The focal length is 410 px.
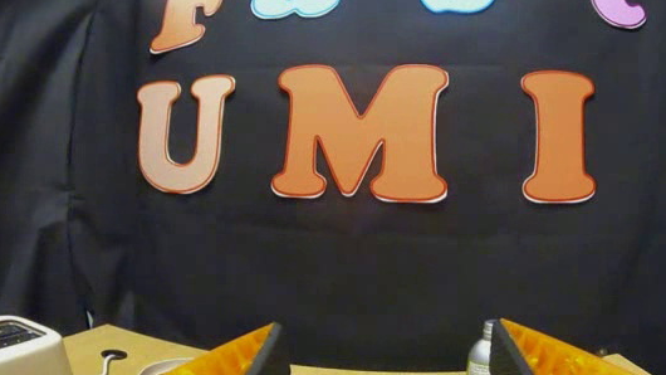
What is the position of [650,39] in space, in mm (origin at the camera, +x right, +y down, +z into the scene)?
(731, -389, 691)

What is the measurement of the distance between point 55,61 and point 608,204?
1.560 m

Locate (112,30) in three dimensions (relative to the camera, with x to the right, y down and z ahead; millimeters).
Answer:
(-712, -536, 1075)

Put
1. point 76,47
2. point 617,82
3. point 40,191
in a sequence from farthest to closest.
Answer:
1. point 76,47
2. point 40,191
3. point 617,82

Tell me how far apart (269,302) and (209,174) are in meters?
0.358

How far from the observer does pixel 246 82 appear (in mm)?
922

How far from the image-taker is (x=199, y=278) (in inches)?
36.98

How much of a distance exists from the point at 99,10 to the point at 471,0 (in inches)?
45.85

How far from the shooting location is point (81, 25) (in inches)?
43.12

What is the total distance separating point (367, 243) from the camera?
82.1 centimetres

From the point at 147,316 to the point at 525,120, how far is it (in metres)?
1.102

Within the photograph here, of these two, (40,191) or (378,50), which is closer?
(378,50)

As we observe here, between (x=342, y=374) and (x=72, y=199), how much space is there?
0.918 metres

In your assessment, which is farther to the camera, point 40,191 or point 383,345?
point 40,191

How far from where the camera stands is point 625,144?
27.73 inches

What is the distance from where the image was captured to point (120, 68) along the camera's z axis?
106.0 centimetres

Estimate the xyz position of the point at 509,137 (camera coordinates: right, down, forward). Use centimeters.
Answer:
(35.2, -11.2, 76.6)

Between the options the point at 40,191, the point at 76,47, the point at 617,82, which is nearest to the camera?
the point at 617,82

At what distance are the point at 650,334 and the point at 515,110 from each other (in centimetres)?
66.2

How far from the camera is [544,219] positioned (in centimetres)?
74.0

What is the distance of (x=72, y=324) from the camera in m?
0.953

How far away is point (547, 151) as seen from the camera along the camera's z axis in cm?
74.7

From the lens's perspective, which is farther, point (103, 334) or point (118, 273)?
point (118, 273)
